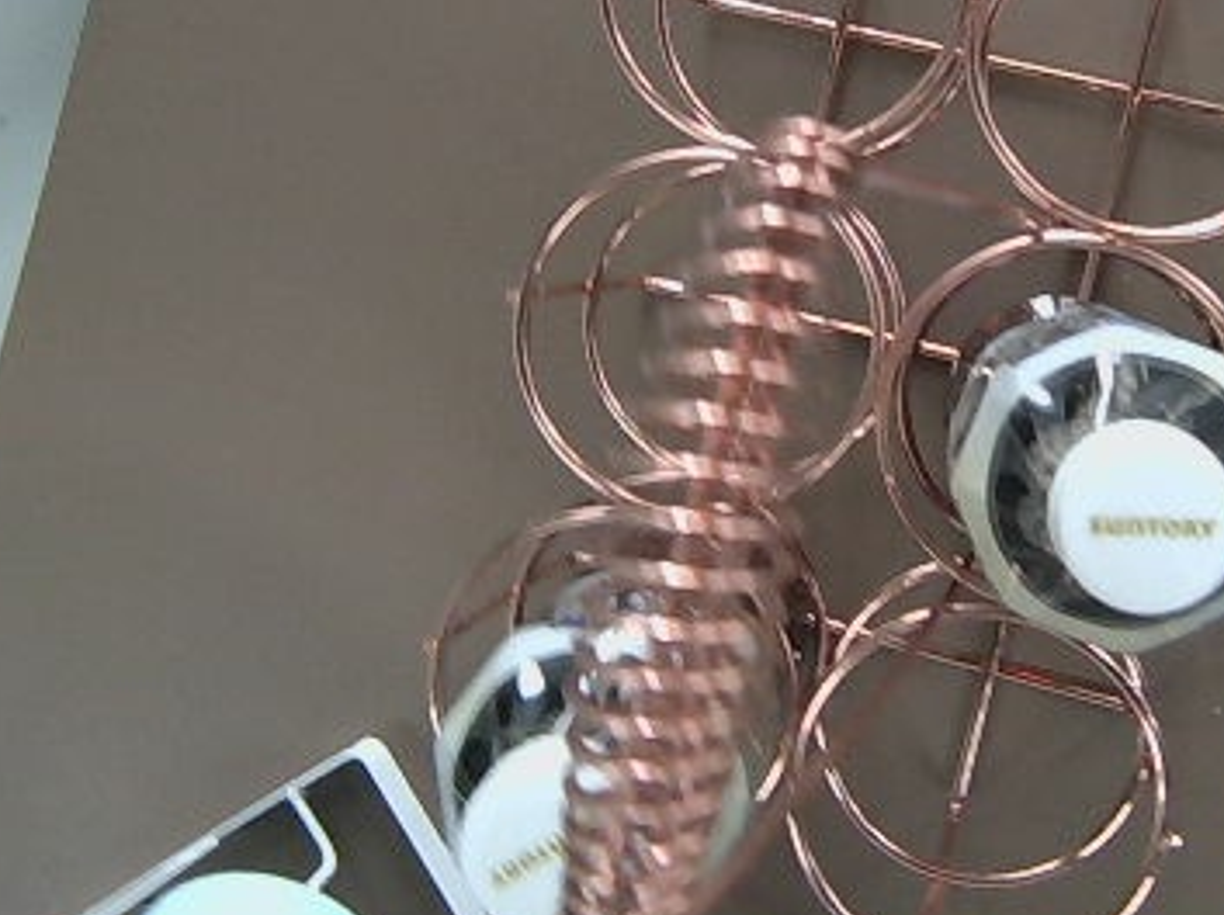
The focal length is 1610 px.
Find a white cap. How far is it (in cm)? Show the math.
Location: (1145, 507)
Edge pixels: (1074, 447), (1214, 586)
Apparent size = sqrt((1214 - 1074)^2 + (586 - 447)^2) = 197 px
Real size: about 3.6 cm
Depth = focal length * real size / apparent size = 1610 * 3.6 / 197 = 29.4 cm
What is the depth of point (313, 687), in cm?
50.5
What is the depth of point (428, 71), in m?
0.499
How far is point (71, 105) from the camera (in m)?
0.513
